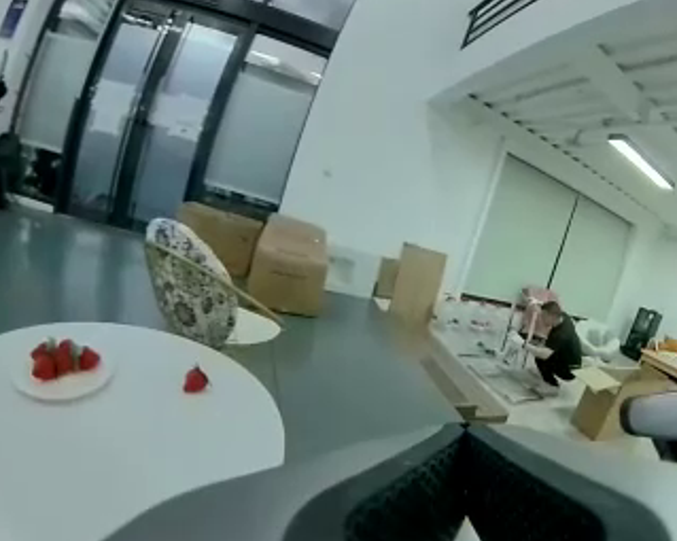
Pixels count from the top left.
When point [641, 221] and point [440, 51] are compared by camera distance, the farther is point [641, 221].
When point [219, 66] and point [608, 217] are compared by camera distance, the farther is point [608, 217].
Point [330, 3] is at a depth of 10.6 ft.
